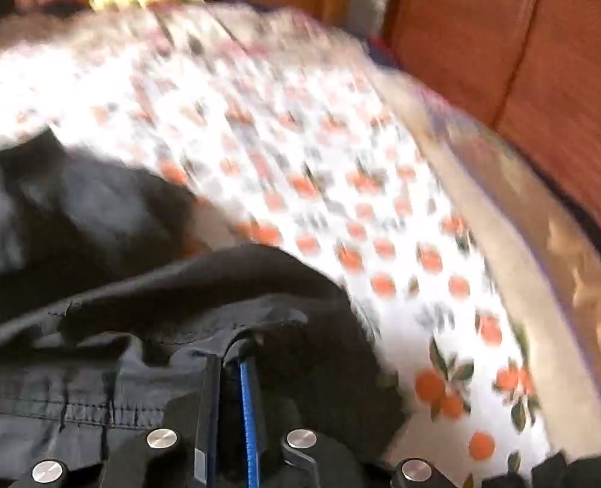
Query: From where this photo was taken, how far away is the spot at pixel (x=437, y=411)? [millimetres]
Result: 217 millimetres.
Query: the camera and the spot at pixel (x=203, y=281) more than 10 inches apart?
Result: No.
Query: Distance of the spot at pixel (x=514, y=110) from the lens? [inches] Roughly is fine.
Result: 26 inches.
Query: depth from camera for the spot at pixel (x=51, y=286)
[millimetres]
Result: 206 millimetres.
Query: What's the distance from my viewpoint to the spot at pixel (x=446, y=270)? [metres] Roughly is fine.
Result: 0.31 metres.
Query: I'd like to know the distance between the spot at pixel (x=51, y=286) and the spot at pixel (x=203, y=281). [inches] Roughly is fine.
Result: 5 inches.
